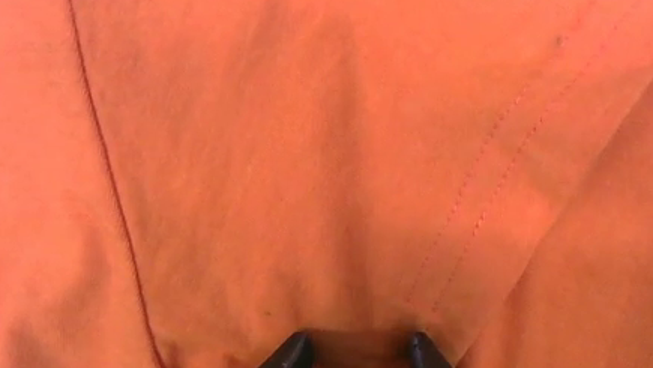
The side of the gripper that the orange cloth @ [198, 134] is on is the left.
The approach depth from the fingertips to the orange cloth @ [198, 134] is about 4.2cm.
